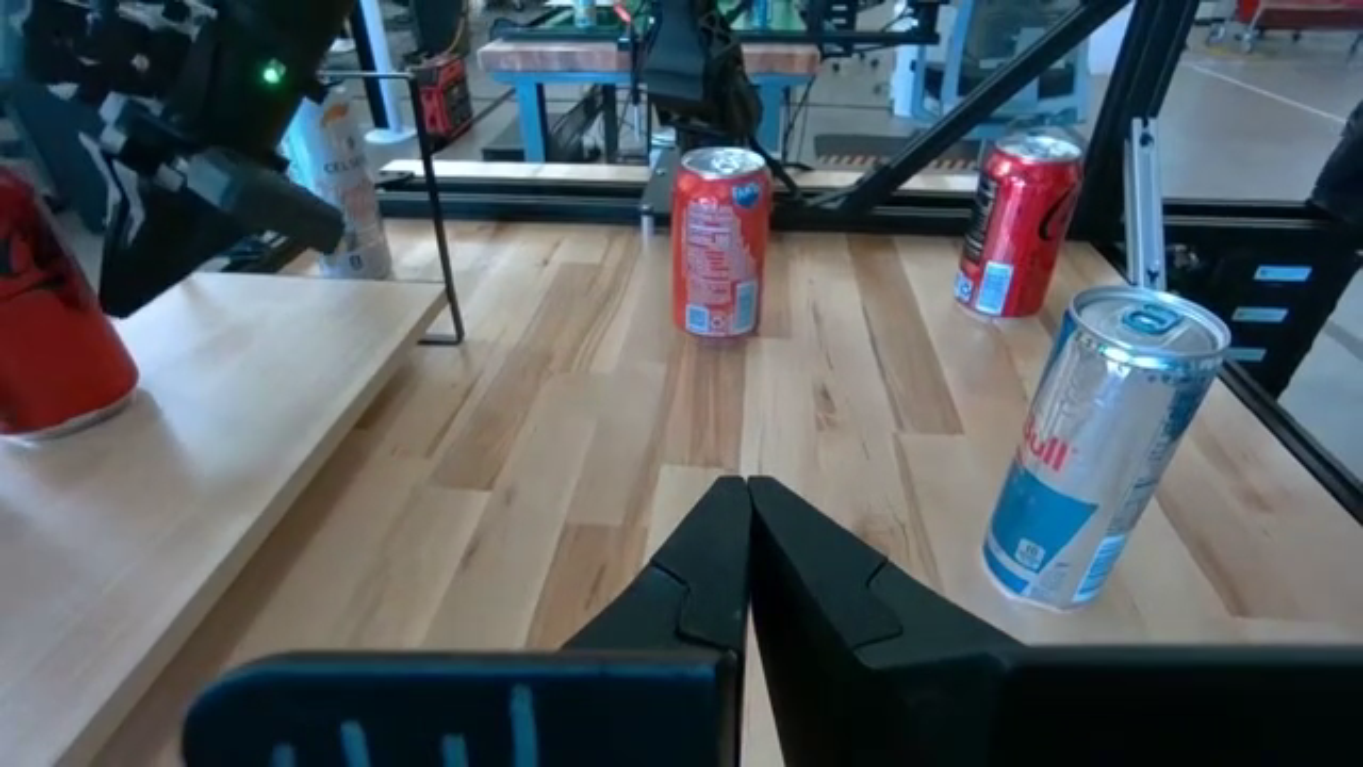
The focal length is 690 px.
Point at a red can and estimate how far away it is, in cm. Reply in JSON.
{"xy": [720, 192], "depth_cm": 43.2}
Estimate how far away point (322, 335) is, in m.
0.421
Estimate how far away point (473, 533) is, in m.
0.348
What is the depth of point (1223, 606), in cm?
30.9
